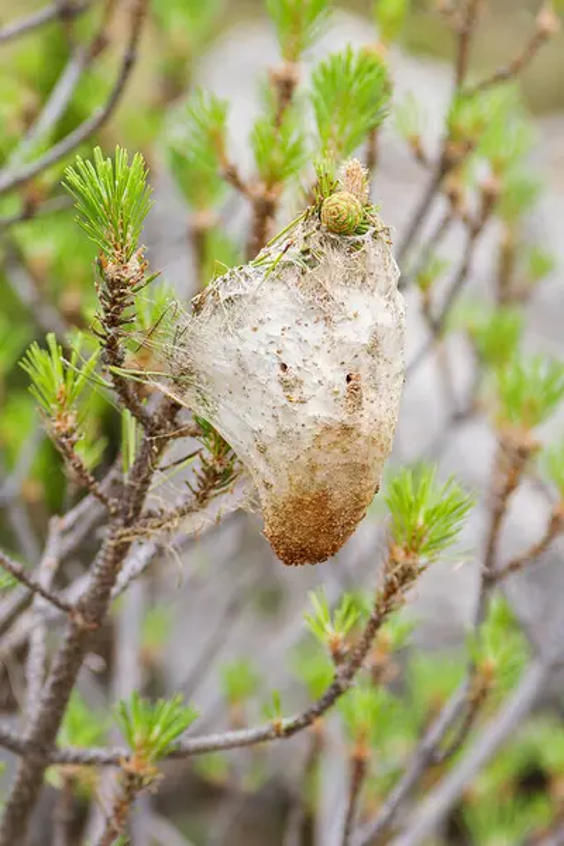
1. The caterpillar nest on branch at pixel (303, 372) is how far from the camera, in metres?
I'd estimate 0.704 m.
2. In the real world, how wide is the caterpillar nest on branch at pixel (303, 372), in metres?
roughly 0.125 m
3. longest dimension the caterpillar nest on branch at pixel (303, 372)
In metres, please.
Roughly 0.190 m.
